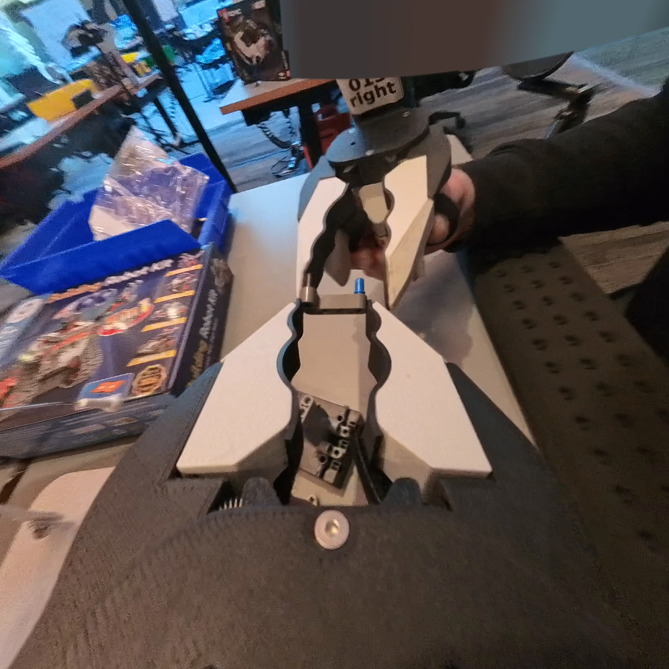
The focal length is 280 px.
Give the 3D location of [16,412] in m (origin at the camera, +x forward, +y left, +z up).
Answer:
(0.275, 0.311, -0.076)

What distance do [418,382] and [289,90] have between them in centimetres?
158.3

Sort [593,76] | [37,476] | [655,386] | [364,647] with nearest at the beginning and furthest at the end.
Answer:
[364,647], [655,386], [37,476], [593,76]

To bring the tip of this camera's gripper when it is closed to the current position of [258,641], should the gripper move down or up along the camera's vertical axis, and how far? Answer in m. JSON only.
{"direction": "down", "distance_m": 0.057}

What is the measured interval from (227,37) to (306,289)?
1944 mm

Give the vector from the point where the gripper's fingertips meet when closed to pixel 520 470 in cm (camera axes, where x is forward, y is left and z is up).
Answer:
(-8.9, -4.1, -4.6)

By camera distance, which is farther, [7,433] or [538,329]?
[7,433]

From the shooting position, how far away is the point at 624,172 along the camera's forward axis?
25.3cm

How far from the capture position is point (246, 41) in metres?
1.295

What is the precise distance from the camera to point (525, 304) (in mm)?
251

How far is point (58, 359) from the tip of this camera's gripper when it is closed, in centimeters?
34.2

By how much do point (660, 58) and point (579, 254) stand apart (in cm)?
217.0

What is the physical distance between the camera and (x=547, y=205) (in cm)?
26.4

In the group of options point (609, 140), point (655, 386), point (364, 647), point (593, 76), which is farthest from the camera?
point (593, 76)

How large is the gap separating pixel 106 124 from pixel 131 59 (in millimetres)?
1202

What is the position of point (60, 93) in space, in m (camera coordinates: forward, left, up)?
(1.799, 1.754, 1.542)

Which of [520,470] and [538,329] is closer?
[520,470]

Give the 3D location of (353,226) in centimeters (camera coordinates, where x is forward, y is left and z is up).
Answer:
(20.8, -1.4, 8.0)

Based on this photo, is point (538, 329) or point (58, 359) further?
point (58, 359)

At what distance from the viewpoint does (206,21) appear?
13.531 feet

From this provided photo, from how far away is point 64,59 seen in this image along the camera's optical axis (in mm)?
4076

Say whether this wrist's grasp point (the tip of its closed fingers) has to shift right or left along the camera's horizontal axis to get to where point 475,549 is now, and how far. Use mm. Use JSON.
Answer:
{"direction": "right", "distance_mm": 23}

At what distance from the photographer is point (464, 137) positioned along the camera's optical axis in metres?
1.908

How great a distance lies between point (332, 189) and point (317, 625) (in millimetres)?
202

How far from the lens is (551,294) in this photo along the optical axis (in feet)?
0.823

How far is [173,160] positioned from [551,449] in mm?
606

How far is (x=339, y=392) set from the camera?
0.269 meters
